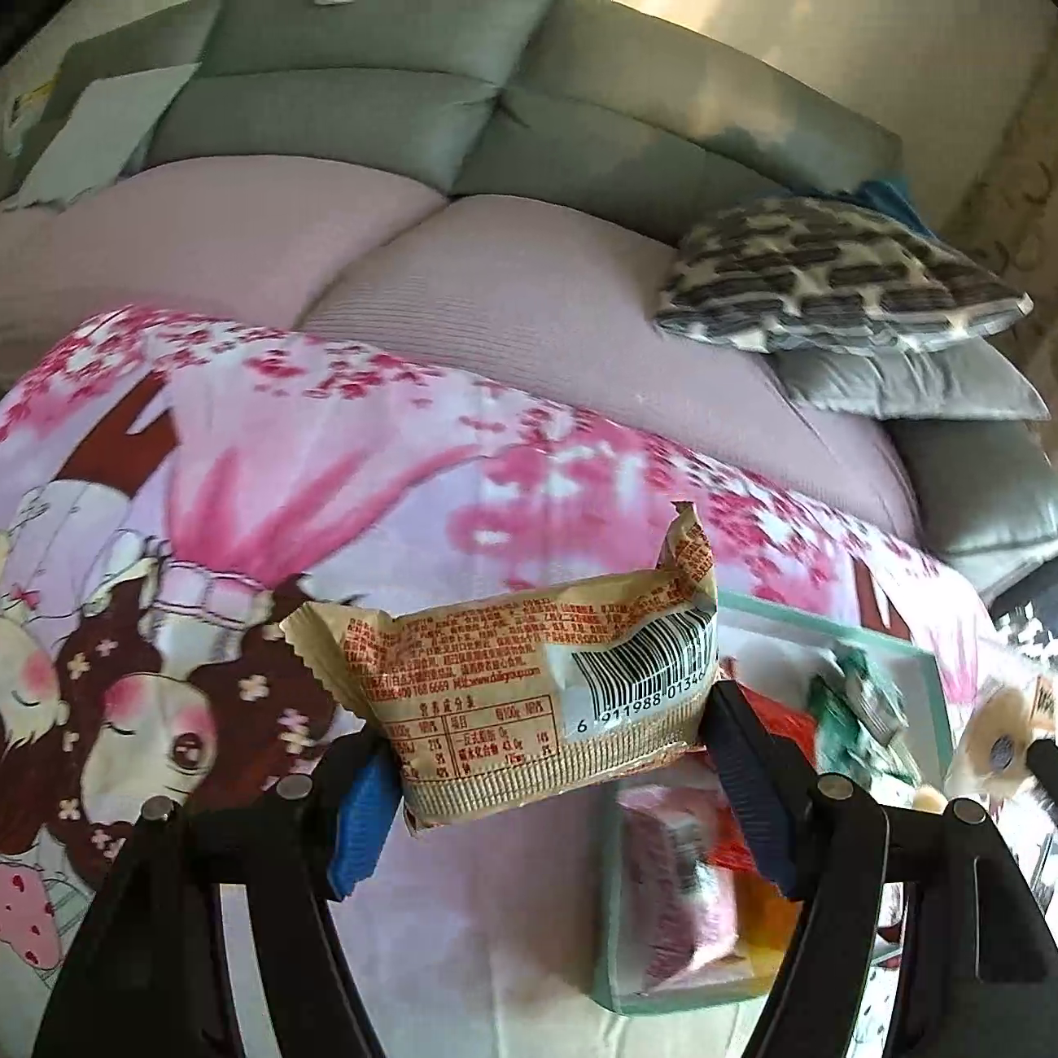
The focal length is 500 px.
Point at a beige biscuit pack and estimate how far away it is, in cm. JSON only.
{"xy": [509, 699], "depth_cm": 8.9}
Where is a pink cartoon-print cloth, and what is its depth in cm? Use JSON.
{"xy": [184, 479], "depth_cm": 23.4}
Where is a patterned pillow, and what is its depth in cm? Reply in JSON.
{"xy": [771, 273], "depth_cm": 43.5}
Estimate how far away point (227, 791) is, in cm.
17.4
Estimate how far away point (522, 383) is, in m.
0.398
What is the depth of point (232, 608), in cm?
21.7
